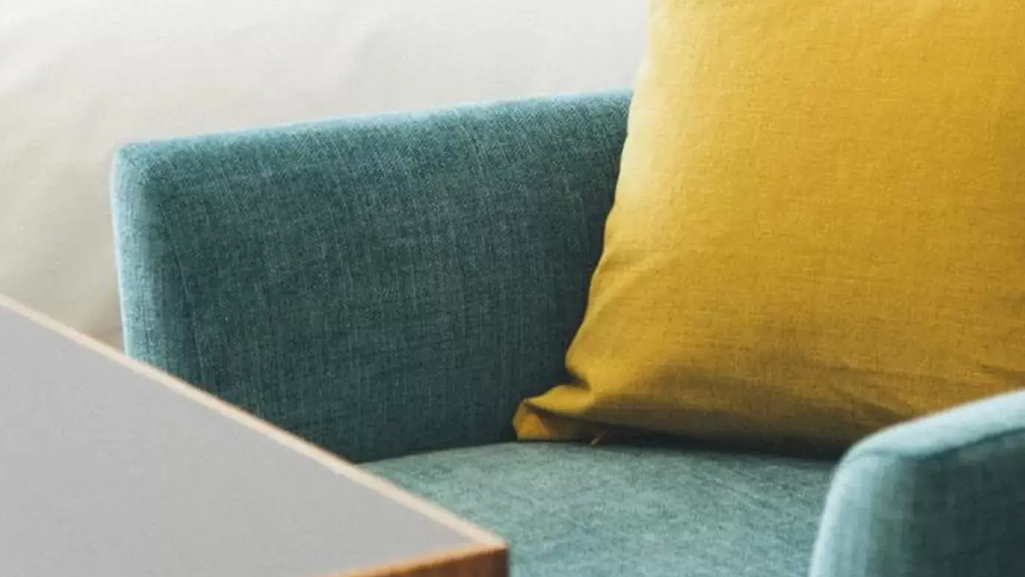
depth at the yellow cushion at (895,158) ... 2.58 m.
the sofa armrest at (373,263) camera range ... 2.68 m.
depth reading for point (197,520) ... 1.96 m.
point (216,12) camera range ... 3.01 m.
